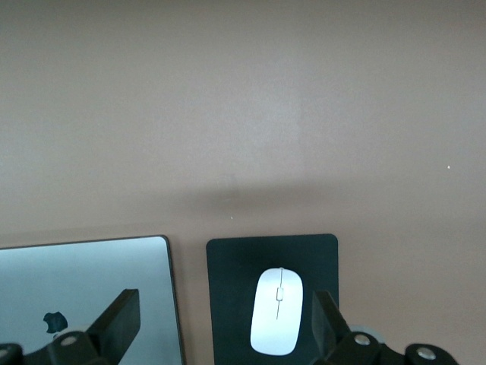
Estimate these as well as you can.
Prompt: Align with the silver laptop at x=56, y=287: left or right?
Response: left

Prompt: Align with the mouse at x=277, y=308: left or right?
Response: right

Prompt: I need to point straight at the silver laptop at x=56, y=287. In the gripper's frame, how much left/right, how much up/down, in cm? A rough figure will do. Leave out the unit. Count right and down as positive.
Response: (-23, 8)

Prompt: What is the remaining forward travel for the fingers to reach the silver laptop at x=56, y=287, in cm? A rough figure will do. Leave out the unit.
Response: 19

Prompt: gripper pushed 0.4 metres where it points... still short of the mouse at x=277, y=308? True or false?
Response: False.

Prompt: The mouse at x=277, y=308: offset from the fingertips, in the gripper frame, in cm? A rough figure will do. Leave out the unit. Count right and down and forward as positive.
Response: (5, 10, 18)

